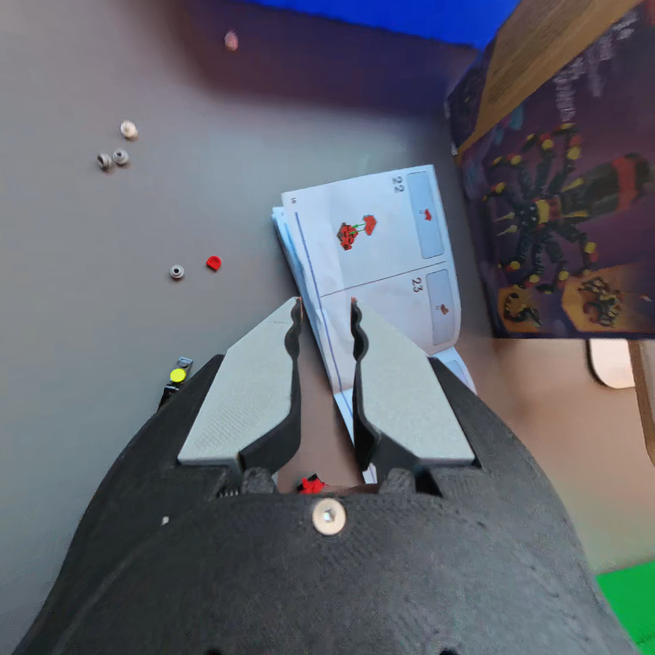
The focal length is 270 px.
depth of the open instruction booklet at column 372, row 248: 17 cm
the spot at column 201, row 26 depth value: 18 cm
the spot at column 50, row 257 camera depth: 16 cm
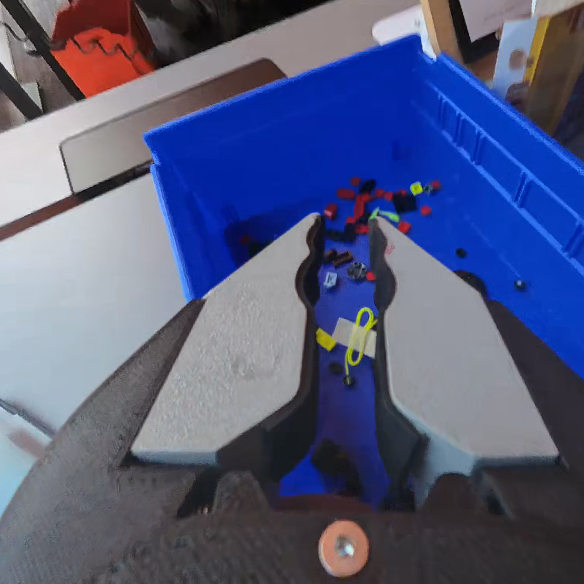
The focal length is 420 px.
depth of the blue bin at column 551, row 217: 23 cm
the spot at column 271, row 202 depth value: 36 cm
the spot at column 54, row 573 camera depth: 6 cm
